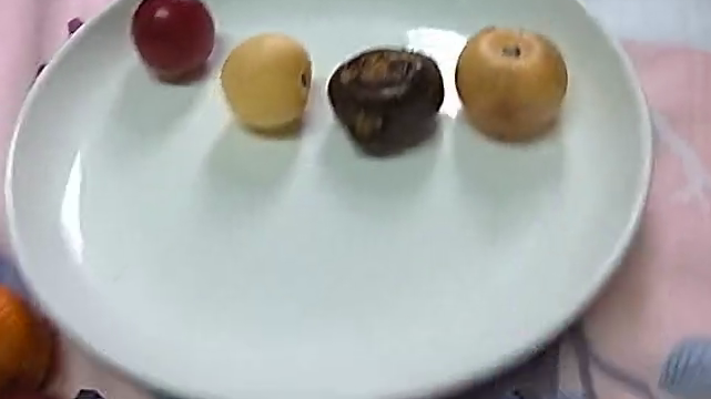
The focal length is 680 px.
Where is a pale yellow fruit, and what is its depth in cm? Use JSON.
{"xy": [267, 83], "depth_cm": 26.7}
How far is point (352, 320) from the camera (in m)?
0.23
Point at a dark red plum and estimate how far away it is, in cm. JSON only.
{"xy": [172, 34], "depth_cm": 29.1}
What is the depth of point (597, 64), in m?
0.26
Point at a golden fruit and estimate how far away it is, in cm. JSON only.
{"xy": [509, 83], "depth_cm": 24.8}
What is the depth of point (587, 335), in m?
0.22
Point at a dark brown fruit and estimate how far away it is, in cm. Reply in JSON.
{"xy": [386, 99], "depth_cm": 25.8}
